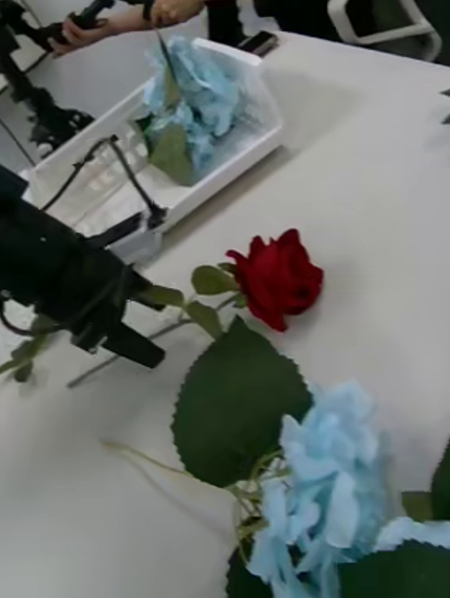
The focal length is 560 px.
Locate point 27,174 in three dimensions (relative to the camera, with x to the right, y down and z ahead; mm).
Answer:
(-310, -196, 854)

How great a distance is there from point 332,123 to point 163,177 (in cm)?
26.6

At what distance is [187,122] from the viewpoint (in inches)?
30.89

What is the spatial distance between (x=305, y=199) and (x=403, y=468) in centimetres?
34.8

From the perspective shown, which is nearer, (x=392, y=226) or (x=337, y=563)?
(x=337, y=563)

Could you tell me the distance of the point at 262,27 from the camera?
1.316 metres

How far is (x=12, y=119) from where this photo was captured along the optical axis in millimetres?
2208

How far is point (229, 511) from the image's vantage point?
43.5 cm

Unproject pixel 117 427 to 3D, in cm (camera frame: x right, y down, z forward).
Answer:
(-10.6, 12.6, 55.7)

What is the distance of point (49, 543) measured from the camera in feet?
1.653

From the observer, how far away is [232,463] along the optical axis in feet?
1.160

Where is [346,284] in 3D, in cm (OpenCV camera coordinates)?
(11.2, -1.4, 52.9)

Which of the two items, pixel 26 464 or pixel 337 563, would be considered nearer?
pixel 337 563

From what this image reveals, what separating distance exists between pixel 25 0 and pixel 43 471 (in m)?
1.977

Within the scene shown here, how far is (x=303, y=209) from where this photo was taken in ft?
2.100

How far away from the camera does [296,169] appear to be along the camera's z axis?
2.304 ft

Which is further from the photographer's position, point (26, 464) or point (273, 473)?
point (26, 464)

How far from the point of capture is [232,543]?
41.8 centimetres

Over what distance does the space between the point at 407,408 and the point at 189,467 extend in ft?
0.553

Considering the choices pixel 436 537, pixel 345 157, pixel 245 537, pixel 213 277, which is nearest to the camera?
pixel 436 537

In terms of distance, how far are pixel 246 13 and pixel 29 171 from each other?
0.811m

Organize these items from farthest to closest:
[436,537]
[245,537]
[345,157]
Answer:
1. [345,157]
2. [245,537]
3. [436,537]

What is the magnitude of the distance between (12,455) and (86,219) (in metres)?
0.409
